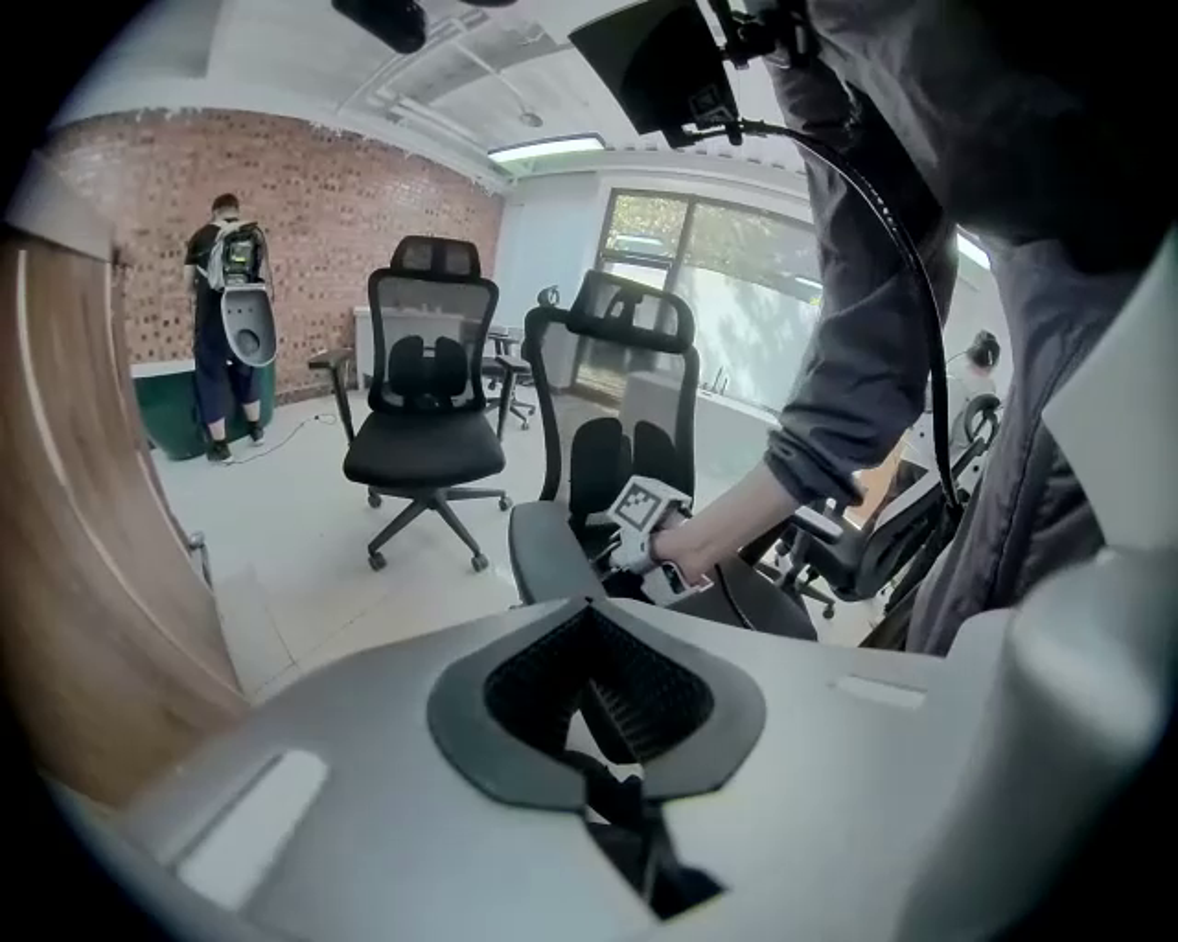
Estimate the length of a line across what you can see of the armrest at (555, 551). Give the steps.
Physical span ~ 8.2 cm
Edges: (512, 562), (580, 545)
Span in the image = sqrt((580 - 512)**2 + (562 - 545)**2) = 70 px
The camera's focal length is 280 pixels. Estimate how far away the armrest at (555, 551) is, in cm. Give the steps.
Distance from the camera = focal length * physical span / span in the image = 280 * 8.2 / 70 = 32.8 cm
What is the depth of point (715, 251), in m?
2.49
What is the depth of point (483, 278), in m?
1.00
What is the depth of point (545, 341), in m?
0.61
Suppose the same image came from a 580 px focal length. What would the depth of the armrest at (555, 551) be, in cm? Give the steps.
Distance from the camera = focal length * physical span / span in the image = 580 * 8.2 / 70 = 67.9 cm
